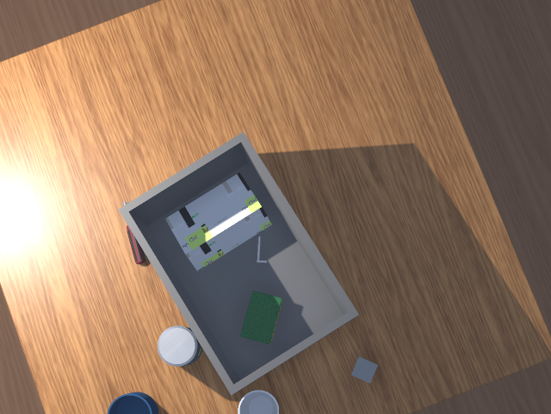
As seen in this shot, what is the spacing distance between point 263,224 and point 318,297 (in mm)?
183

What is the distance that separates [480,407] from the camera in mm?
2863

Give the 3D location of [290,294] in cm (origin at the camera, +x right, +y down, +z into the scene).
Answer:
(2.9, 16.9, 210.4)

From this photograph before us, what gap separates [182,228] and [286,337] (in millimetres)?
292

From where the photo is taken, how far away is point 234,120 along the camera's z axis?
84.85 inches

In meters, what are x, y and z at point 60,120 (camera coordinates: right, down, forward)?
(-0.428, -0.172, 2.167)

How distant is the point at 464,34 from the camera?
299.5 centimetres

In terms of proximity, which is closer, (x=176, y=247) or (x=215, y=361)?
(x=215, y=361)

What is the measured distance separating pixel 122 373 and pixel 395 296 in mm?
547

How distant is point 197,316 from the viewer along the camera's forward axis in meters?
2.00

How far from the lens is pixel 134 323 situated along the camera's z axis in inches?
83.04

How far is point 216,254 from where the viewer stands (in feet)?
6.75

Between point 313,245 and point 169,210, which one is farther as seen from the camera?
point 169,210

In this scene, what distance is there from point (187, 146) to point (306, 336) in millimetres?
442

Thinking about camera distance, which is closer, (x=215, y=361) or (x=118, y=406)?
(x=215, y=361)

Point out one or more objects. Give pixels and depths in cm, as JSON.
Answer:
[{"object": "cube", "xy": [364, 369], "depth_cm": 204.6}, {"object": "box", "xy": [218, 222], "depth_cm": 203.3}]

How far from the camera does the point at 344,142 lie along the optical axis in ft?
7.03

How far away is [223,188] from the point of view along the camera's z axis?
2072 mm
